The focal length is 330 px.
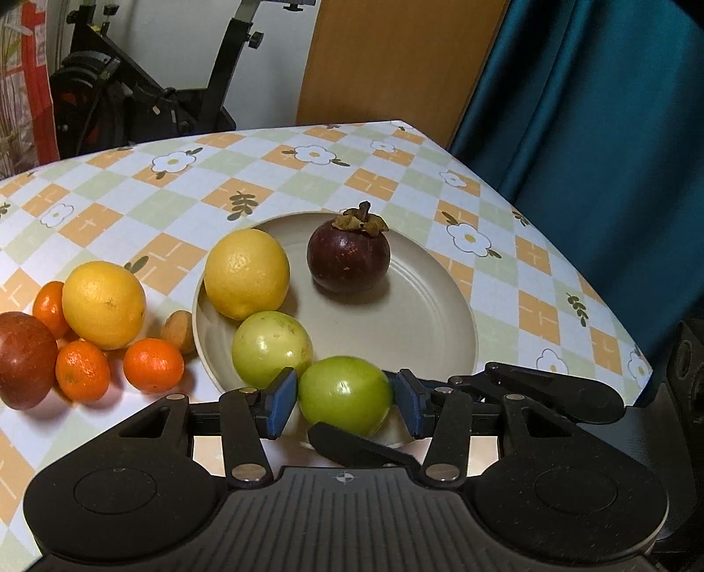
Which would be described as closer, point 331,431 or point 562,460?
point 562,460

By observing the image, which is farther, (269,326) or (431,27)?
(431,27)

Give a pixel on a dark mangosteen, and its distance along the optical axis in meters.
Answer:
[349, 255], 0.212 meters

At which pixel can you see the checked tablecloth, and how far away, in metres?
(132, 194), 0.280 metres

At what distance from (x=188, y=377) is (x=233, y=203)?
0.183 meters

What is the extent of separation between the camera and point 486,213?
400 millimetres

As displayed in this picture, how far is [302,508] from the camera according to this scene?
5.0 cm

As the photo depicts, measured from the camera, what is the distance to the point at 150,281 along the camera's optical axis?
22.1 centimetres

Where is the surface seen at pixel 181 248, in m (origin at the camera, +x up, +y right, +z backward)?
(0.040, -0.137, -0.249)

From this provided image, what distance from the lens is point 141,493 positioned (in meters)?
0.046

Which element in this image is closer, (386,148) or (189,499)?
(189,499)

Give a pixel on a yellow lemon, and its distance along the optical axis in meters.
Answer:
[247,274], 0.183 meters

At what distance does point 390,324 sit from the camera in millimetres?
241

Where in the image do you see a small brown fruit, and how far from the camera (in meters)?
[179, 331], 0.180 meters

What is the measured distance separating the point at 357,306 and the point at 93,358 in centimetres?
18.5

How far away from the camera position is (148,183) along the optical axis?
11.63 inches

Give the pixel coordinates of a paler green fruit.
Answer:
[272, 349]

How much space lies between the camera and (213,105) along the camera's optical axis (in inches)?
31.61

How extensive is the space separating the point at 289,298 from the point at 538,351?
223 mm

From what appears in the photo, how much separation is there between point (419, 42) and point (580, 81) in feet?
0.928

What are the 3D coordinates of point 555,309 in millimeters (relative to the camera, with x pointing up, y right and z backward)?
(-14, 228, -306)

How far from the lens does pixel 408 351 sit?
229mm

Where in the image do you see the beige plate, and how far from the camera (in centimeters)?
(440,335), 24.1 centimeters
